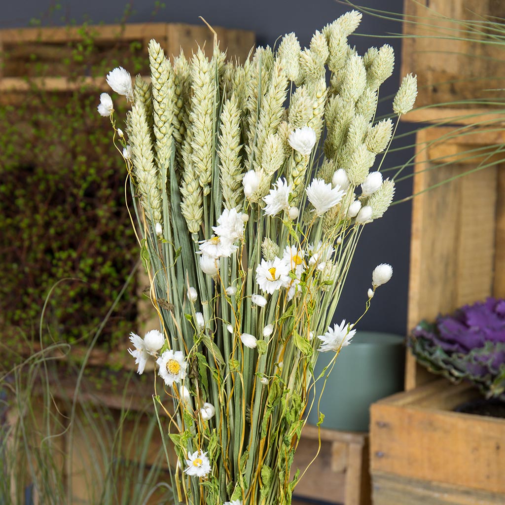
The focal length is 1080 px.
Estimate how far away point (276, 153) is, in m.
0.658
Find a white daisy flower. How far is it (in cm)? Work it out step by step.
Position in the image: (139, 352)
Edges: (134, 333), (143, 373)
Size in the image = sqrt((143 - 134)^2 + (373 - 333)^2) = 41 px
True size ≈ 2.6 cm
Distance = focal length * true size / size in the image = 1080 * 2.6 / 41 = 68.5 cm
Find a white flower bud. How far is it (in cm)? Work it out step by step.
Position in the image: (121, 82)
Edges: (112, 70), (132, 100)
Size in the image = sqrt((132 - 112)^2 + (100 - 70)^2) = 36 px
True size ≈ 2.3 cm
Distance = focal length * true size / size in the image = 1080 * 2.3 / 36 = 69.0 cm
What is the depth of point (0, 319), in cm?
175.3
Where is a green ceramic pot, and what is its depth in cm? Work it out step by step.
Position in the image: (358, 379)
Edges: (322, 426), (396, 335)
Size in the image = sqrt((396 - 322)^2 + (426 - 335)^2) = 117 px
True size ≈ 15.5 cm
Distance = focal length * true size / size in the image = 1080 * 15.5 / 117 = 143.1 cm
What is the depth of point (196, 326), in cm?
70.5
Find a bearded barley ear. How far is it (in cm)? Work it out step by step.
Position in the image: (203, 117)
Edges: (198, 47), (204, 195)
Size in the image = sqrt((204 - 198)^2 + (195 - 47)^2) = 148 px
True size ≈ 9.2 cm
Distance = focal length * true size / size in the image = 1080 * 9.2 / 148 = 67.1 cm
